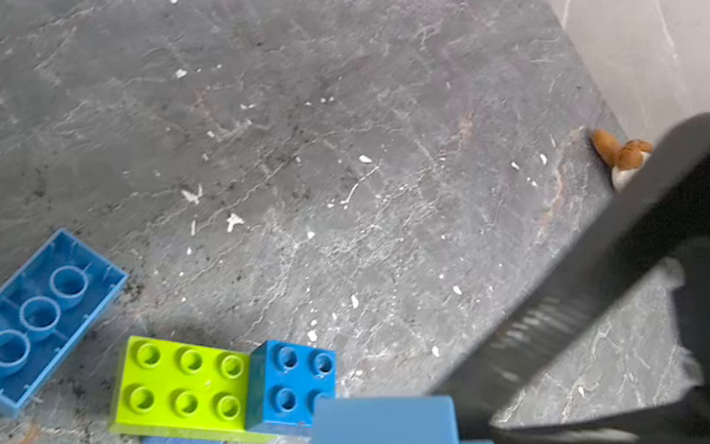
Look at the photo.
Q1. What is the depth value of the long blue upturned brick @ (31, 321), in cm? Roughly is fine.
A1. 22 centimetres

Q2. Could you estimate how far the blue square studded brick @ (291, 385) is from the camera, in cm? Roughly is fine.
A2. 22 centimetres

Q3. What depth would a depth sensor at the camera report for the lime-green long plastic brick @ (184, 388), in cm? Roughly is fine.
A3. 22 centimetres

